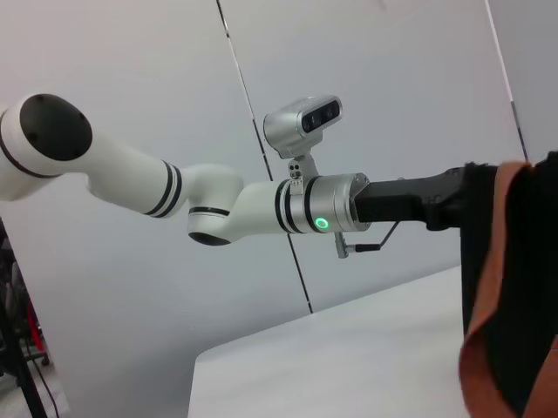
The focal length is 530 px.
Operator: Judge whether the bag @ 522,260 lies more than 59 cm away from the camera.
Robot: no
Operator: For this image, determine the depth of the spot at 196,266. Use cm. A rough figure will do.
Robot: It's about 84 cm away.
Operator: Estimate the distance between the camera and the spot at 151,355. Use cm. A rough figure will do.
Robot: The camera is 84 cm from the spot at 151,355.
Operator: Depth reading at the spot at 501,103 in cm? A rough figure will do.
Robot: Close to 87 cm.
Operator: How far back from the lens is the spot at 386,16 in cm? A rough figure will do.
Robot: 83 cm from the camera.
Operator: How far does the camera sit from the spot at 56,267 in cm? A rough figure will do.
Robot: It's about 81 cm away.
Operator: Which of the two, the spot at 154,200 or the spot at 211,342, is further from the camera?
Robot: I think the spot at 211,342.
